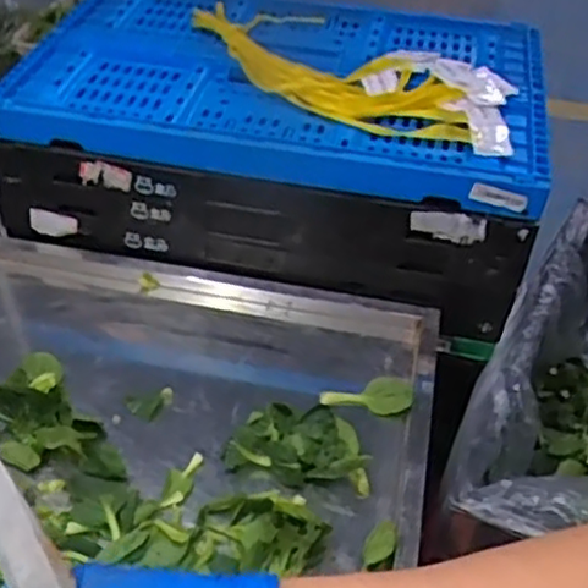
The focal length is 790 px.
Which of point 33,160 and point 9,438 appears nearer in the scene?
point 9,438

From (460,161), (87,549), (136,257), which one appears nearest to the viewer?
(87,549)

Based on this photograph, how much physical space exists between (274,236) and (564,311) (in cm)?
36.6

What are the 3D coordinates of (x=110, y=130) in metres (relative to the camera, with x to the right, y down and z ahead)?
(-0.185, -0.165, 0.799)

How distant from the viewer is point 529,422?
82.3 centimetres

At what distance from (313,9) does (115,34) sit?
0.786ft

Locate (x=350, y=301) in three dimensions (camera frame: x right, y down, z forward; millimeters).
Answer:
(60, 8, 856)

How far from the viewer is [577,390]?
1.02m

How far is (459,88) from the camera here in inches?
33.68

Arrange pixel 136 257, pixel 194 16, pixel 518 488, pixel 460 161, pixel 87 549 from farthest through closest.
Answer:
pixel 194 16 → pixel 136 257 → pixel 460 161 → pixel 518 488 → pixel 87 549

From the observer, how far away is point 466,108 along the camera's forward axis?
0.83 meters

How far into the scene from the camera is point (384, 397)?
2.544ft

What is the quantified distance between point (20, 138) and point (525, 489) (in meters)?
0.60

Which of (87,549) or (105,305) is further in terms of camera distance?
(105,305)

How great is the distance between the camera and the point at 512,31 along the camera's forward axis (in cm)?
95.5

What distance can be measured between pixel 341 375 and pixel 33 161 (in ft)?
1.38

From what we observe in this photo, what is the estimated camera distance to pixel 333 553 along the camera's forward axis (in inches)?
25.51

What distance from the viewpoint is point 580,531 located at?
395 mm

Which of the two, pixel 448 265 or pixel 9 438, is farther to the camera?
pixel 448 265

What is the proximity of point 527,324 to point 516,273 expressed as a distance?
0.09m

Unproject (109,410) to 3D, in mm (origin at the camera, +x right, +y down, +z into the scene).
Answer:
(-179, 112, 755)

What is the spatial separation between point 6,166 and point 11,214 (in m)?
0.06

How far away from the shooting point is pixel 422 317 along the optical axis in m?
0.84
